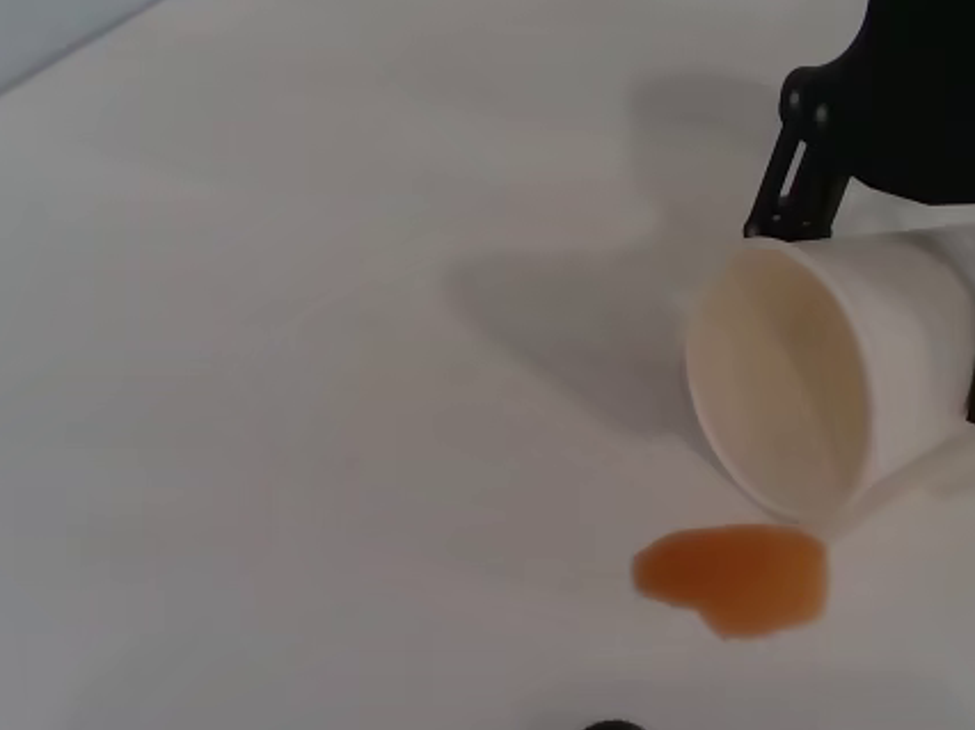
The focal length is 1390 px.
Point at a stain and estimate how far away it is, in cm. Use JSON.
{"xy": [733, 573], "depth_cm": 34.8}
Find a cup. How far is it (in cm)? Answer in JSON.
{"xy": [799, 387], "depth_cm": 35.9}
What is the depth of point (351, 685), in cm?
31.7
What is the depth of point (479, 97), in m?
0.55
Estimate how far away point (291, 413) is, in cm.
39.3
